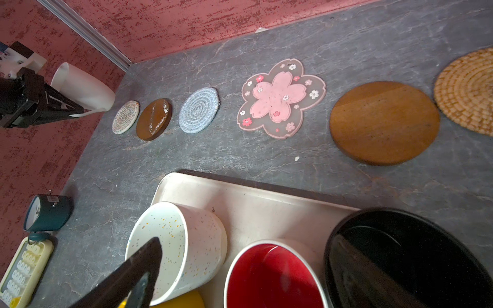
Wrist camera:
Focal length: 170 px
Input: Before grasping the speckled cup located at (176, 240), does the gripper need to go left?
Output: Yes
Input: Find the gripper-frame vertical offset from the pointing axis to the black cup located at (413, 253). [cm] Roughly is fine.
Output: Move 6cm down.
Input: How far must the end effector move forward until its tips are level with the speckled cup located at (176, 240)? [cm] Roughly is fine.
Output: Something like 11cm.
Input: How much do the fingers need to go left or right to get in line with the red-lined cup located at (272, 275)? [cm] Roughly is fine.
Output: From here, 3cm to the right.
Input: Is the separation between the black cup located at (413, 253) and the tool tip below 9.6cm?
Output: No
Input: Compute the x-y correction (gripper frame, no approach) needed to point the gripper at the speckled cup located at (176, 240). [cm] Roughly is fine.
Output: You'd move 10cm to the left and 14cm down.
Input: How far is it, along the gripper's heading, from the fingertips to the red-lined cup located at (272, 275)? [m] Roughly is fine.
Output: About 0.06m along the axis.
